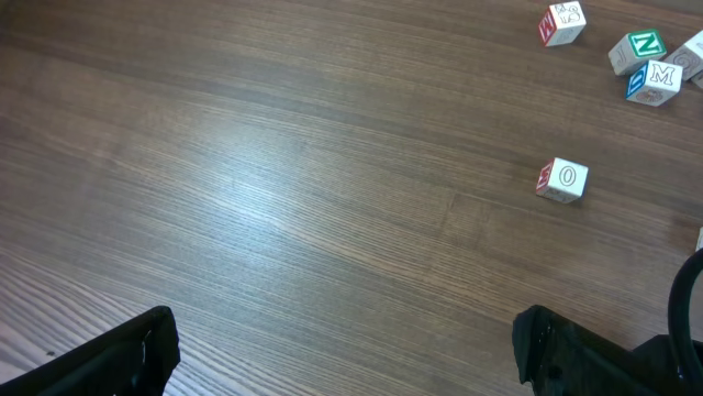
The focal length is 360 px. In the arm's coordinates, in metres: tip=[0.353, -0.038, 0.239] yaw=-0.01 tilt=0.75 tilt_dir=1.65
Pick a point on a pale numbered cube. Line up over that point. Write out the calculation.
Pale numbered cube: at (655, 80)
Spot straight below the gripper: (370, 312)
Offset right in the image: about 0.277 m
Offset up in the image: about 0.217 m
Image right, in the arm's axes = (cos(yaw), sin(yaw)) = (cos(-0.01), sin(-0.01)) = (1.000, -0.010)
Image up, in the arm's axes = (-sin(yaw), cos(yaw)) = (0.010, 1.000)
Move = offset right * image right + offset up * image up = 0.277 * (1.000, -0.010) + 0.217 * (0.010, 1.000) = (0.279, 0.214) m
Goal = tip + move = (0.353, -0.038) + (0.279, 0.214) = (0.632, 0.176) m
Distance to move = sqrt(0.279^2 + 0.214^2) = 0.352 m
Lined up before the move (within 0.02 m)? 0.352 >= 0.02, so no
